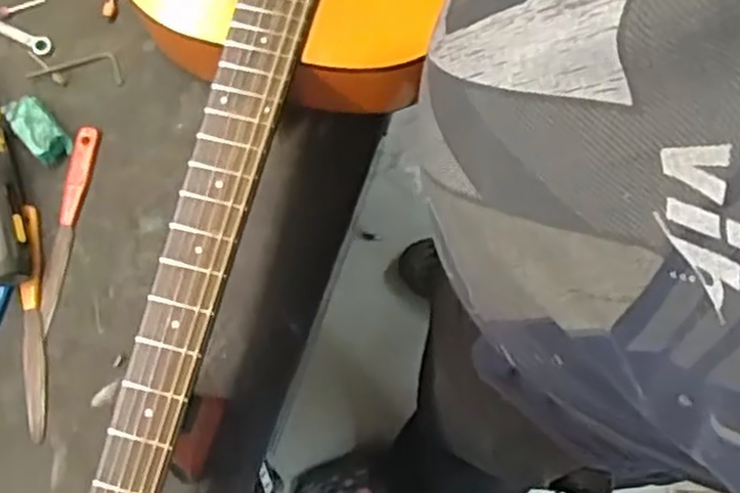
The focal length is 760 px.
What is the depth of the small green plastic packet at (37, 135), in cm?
64.0
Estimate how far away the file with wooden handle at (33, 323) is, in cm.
61.2
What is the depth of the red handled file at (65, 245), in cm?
63.5
